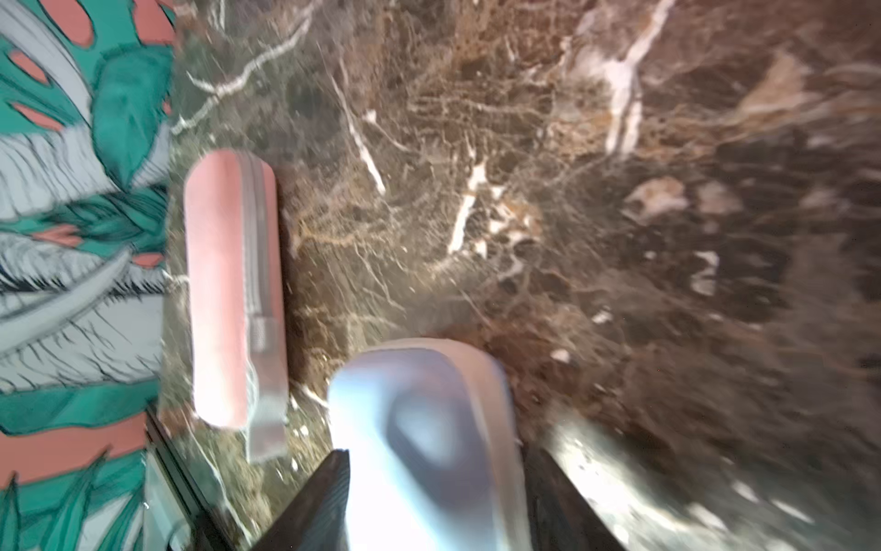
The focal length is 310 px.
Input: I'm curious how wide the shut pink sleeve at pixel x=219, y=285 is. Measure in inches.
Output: 2.6 in
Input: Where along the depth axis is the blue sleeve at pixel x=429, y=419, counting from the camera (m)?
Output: 0.100 m
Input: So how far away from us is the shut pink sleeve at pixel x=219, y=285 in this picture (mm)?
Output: 196 mm
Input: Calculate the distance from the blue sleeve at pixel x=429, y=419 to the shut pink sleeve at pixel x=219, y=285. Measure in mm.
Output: 171 mm
